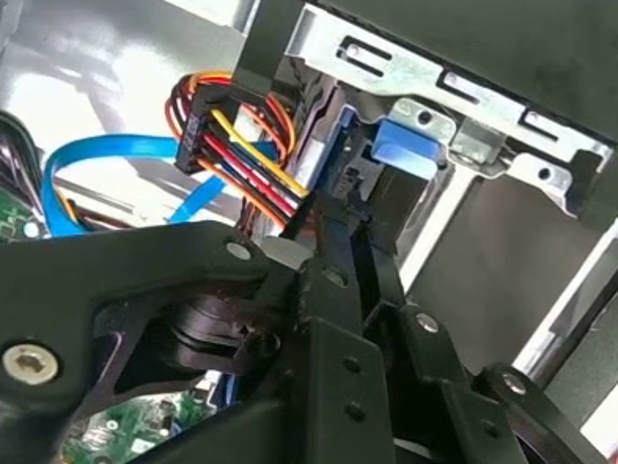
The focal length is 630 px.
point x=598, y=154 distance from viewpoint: 0.16 meters
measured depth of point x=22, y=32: 0.30 meters
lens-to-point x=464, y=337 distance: 0.26 meters
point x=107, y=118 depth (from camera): 0.32 meters
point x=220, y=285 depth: 0.11 meters
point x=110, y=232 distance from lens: 0.10 meters
